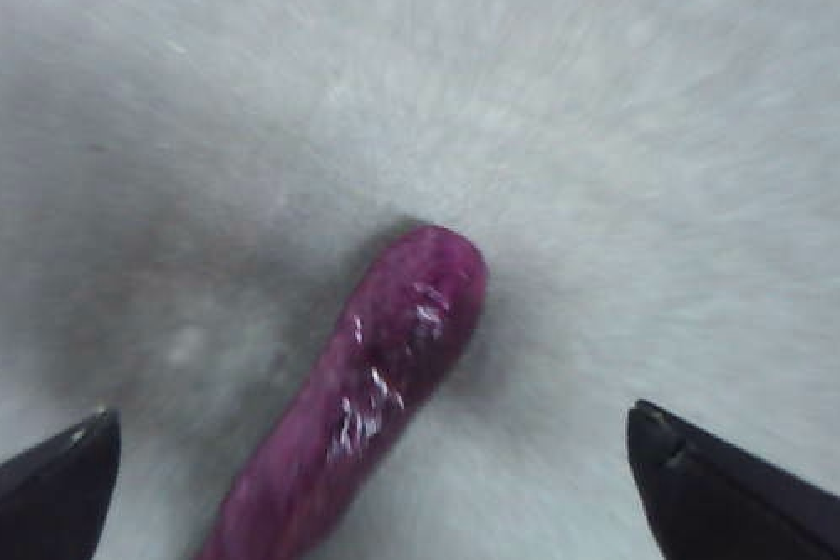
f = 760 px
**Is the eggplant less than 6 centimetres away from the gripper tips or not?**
No.

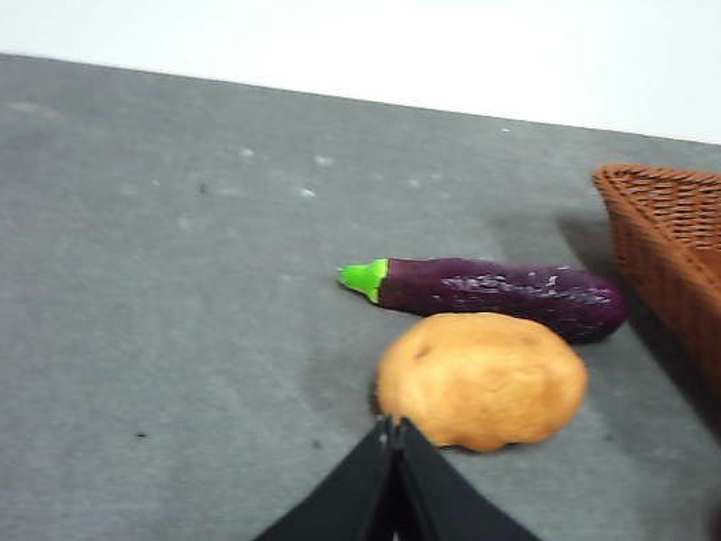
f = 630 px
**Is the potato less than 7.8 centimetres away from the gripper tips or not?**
No.

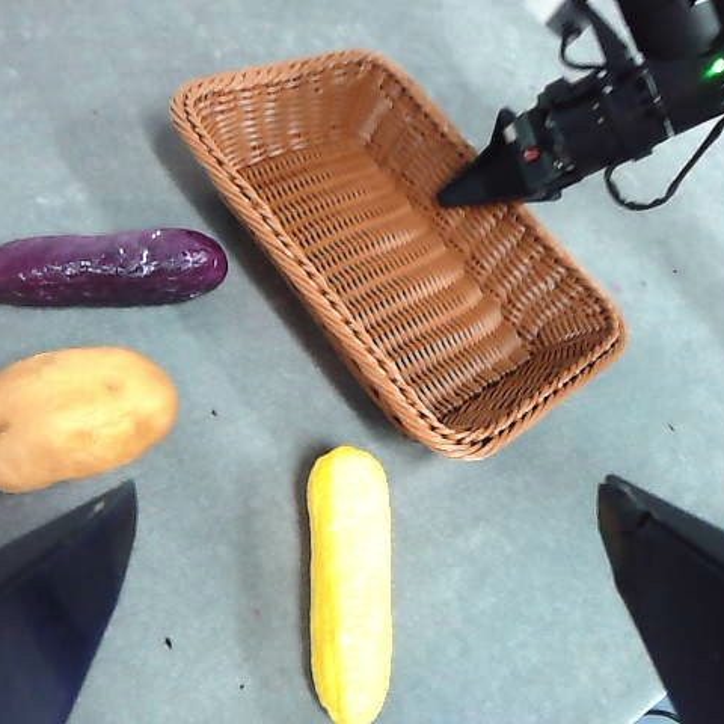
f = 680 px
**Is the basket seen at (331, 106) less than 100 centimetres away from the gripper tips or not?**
Yes.

